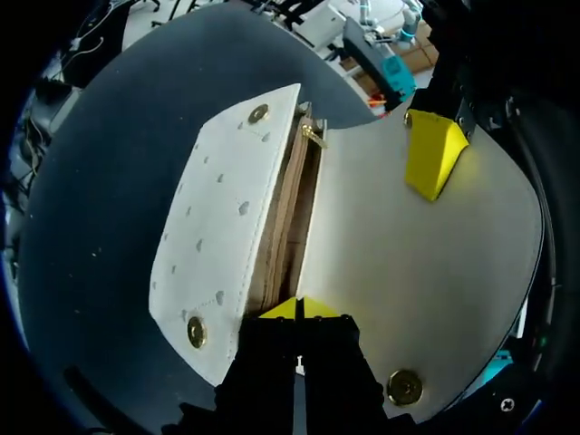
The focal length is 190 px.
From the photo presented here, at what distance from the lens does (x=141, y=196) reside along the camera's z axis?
152 mm

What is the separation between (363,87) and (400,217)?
10.397 feet

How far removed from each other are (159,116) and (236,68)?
0.162 meters

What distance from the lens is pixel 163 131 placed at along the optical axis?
0.166m

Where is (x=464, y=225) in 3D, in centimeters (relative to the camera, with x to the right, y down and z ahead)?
(8.1, 0.0, 6.9)

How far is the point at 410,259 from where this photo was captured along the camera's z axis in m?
0.089

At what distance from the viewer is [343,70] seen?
1727mm

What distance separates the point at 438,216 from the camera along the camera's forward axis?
3.21 inches

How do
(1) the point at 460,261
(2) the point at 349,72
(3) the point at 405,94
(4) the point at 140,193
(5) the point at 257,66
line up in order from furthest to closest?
(2) the point at 349,72
(3) the point at 405,94
(5) the point at 257,66
(4) the point at 140,193
(1) the point at 460,261

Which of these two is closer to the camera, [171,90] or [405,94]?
[171,90]

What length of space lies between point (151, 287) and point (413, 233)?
0.226 meters

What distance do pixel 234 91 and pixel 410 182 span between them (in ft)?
0.923

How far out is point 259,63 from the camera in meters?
0.262

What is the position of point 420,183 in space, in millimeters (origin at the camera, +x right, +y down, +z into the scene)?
(61, -21, 82)

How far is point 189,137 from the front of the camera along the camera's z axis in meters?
0.190

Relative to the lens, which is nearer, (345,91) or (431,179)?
(431,179)

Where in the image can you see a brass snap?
(403,387)

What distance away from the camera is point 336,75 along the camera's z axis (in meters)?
0.440
